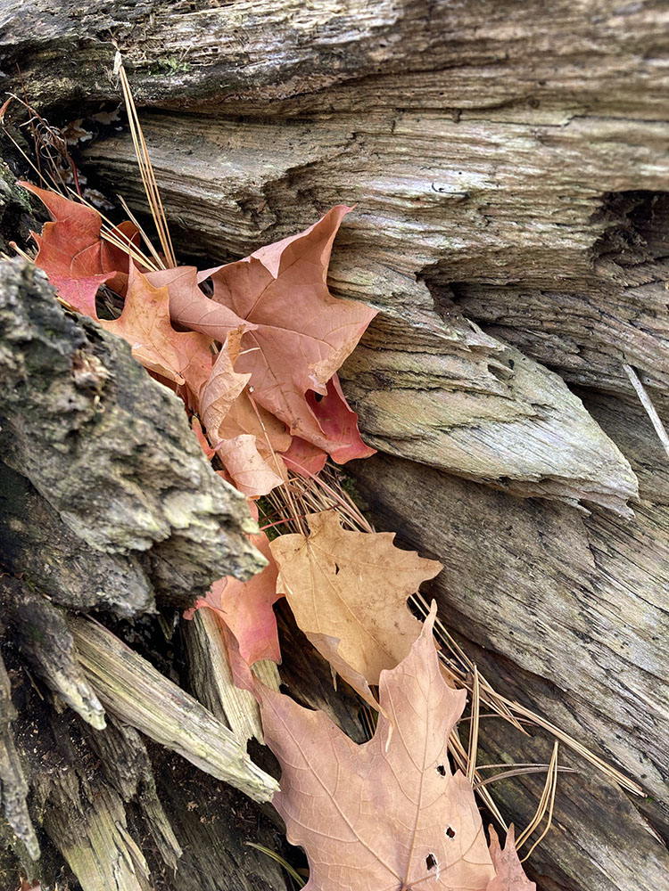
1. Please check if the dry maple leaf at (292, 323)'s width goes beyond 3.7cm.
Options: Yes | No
Yes
